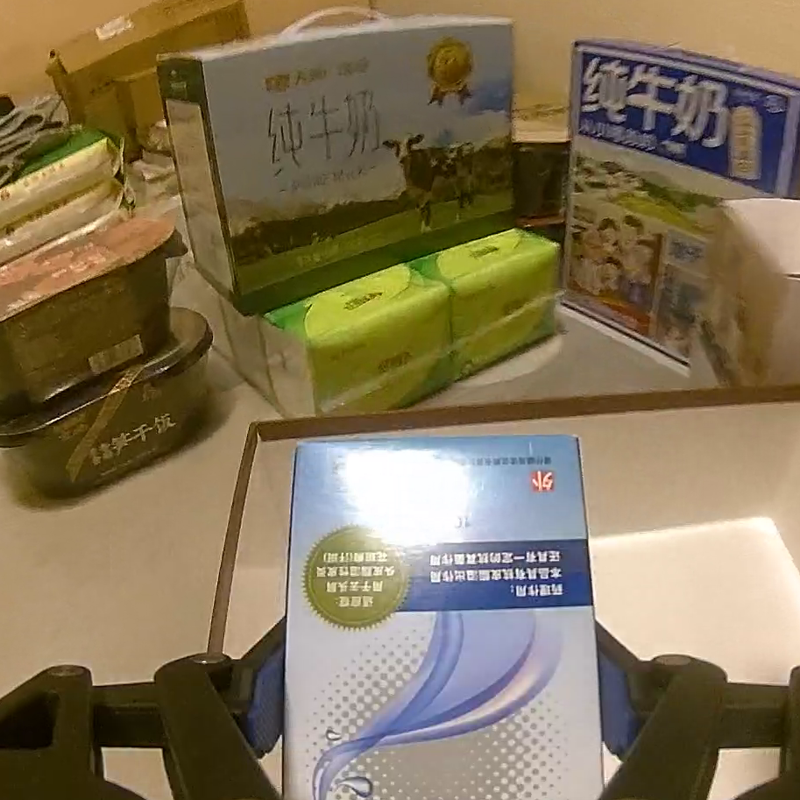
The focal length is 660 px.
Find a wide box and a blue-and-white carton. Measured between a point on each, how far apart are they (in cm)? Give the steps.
Wide box: at (333, 154), depth ≈ 44.2 cm
Blue-and-white carton: at (440, 593), depth ≈ 12.1 cm
Difference across the image ≈ 27.0 cm
Depth difference = 44.2 - 12.1 = 32.1 cm
Straight-line distance = √(difference across the image² + depth difference²) = √(27.0² + 32.1²) = 41.9 cm
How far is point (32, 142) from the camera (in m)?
0.745
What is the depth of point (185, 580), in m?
0.411
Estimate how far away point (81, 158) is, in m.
0.787
